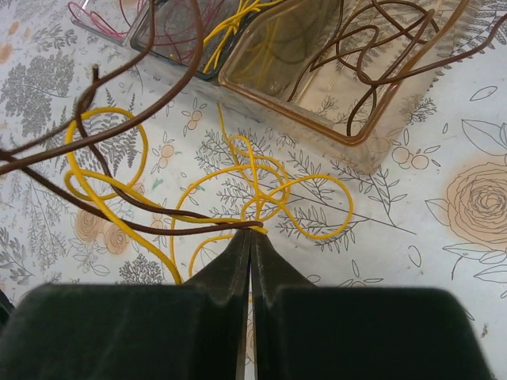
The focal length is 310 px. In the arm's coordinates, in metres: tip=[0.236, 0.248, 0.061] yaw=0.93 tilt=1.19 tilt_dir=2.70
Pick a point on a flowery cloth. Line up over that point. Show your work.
Flowery cloth: pixel (428, 226)
Where the gripper would land: (286, 243)
Offset right in the image ≈ 0.077 m
Offset up in the image ≈ 0.005 m
Image right, in the arm's axes = (cos(yaw), sin(yaw)) = (cos(0.93), sin(0.93)) = (0.598, 0.802)
Image up, in the arm's axes = (-sin(yaw), cos(yaw)) = (-0.802, 0.598)
Move = offset right × image right + offset up × image up = 0.077 × (0.598, 0.802) + 0.005 × (-0.802, 0.598) = (0.042, 0.065) m
Goal = tip + move = (0.236, 0.248) + (0.042, 0.065) = (0.278, 0.313) m
Length of the move = √(0.042² + 0.065²) = 0.077 m
Already lined up (within 0.02 m)? 0.077 ≥ 0.02, so no
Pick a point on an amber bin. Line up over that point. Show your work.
Amber bin: pixel (277, 45)
Where the gripper would land: (286, 243)
Offset right in the image ≈ 0.012 m (measured in the arm's xy plane; from this camera angle, the point appears left of the landing spot)
Offset up in the image ≈ 0.110 m
Image right, in the arm's axes = (cos(yaw), sin(yaw)) = (cos(0.93), sin(0.93)) = (0.598, 0.802)
Image up, in the arm's axes = (-sin(yaw), cos(yaw)) = (-0.802, 0.598)
Move = offset right × image right + offset up × image up = 0.012 × (0.598, 0.802) + 0.110 × (-0.802, 0.598) = (-0.081, 0.075) m
Goal = tip + move = (0.236, 0.248) + (-0.081, 0.075) = (0.155, 0.323) m
Length of the move = √((-0.081)² + 0.075²) = 0.110 m
Already lined up (within 0.02 m)? 0.110 ≥ 0.02, so no
